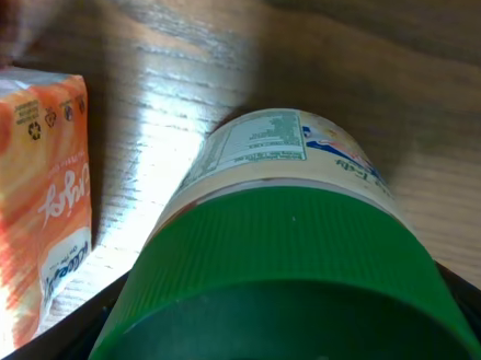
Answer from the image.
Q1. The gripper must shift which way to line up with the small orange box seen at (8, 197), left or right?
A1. left

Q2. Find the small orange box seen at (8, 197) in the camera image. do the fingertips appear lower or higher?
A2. lower

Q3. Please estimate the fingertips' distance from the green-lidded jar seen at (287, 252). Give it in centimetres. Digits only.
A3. 4.3

